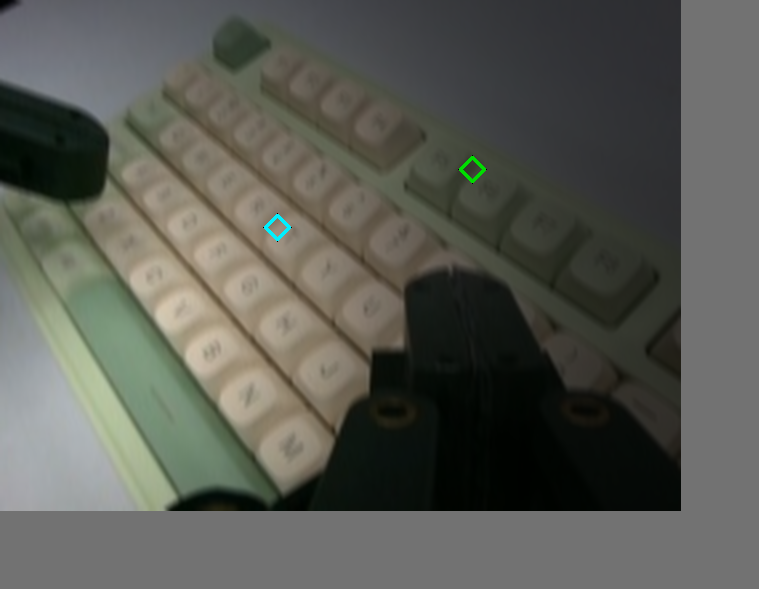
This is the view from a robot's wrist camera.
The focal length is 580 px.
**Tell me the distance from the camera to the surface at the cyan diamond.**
0.180m

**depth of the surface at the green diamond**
0.165m

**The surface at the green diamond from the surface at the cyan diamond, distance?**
0.061m

